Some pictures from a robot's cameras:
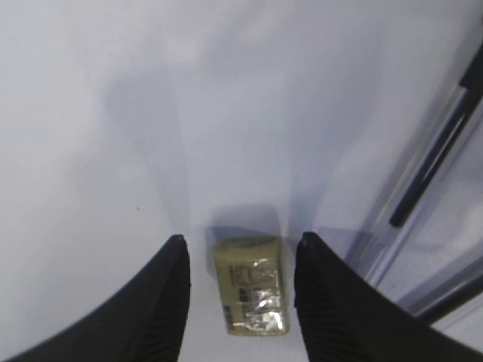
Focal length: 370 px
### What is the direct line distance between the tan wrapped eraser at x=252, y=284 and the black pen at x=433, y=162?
roughly 6.8 cm

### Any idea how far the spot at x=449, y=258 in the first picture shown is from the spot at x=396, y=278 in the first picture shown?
roughly 1.8 cm

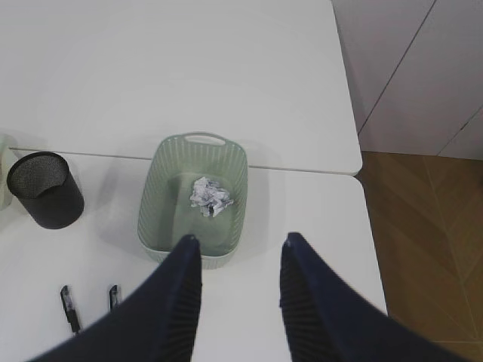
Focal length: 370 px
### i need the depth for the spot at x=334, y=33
roughly 96.5 cm

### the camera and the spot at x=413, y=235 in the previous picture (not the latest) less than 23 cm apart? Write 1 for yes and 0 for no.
1

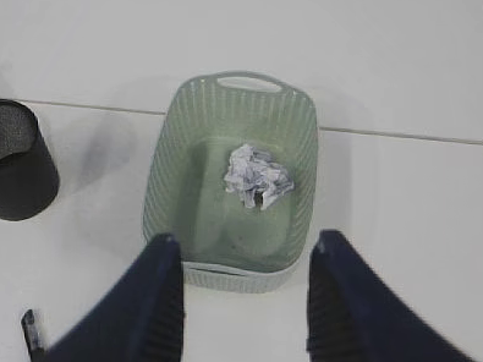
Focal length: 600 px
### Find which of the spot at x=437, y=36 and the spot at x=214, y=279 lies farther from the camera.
the spot at x=437, y=36

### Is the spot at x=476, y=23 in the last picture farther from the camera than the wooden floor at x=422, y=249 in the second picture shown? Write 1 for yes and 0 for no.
0

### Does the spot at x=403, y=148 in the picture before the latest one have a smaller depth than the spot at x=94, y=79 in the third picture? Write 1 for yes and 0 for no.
0

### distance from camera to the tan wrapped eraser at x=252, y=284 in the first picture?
roughly 12.3 cm

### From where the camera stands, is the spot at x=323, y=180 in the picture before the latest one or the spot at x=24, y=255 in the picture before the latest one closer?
the spot at x=24, y=255 in the picture before the latest one

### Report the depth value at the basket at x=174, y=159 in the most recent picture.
roughly 62.5 cm

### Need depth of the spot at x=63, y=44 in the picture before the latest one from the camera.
roughly 84.7 cm

